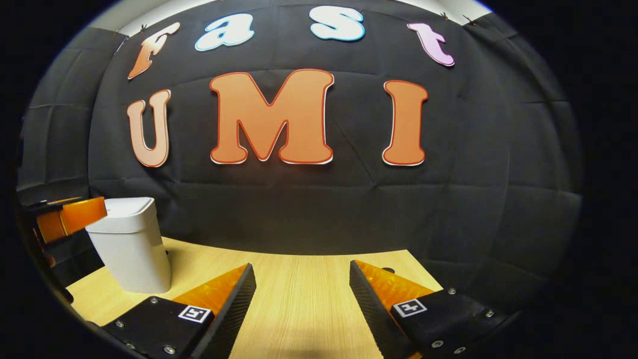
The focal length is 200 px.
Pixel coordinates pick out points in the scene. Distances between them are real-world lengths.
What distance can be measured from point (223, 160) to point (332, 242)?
1.618 feet

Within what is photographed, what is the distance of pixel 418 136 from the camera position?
0.573 meters

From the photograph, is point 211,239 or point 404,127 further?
point 211,239

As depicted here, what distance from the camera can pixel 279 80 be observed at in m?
0.494

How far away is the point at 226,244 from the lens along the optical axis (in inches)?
25.08

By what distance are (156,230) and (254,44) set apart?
73.6 cm

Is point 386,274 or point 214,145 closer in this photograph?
point 386,274

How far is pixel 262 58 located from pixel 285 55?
0.075 m

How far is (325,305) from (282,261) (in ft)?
0.864

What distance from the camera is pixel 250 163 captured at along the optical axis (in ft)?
1.828

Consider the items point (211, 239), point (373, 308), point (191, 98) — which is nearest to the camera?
point (373, 308)

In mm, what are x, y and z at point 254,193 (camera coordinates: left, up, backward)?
(204, -50, -586)

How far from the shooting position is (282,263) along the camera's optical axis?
0.623 meters

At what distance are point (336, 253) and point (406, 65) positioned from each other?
820 mm

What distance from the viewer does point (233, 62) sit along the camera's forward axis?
1.520 ft

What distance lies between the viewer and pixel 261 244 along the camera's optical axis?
65.0cm

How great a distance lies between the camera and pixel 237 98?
49.3 cm

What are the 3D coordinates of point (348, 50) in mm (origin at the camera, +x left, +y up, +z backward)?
(-113, 470, -485)

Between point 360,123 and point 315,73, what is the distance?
221mm

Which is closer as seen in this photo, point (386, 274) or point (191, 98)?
point (386, 274)

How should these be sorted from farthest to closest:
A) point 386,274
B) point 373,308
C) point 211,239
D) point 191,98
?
point 211,239 → point 191,98 → point 386,274 → point 373,308

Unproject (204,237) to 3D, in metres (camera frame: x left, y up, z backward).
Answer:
(0.437, -0.261, -0.618)

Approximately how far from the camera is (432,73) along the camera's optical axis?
0.517m
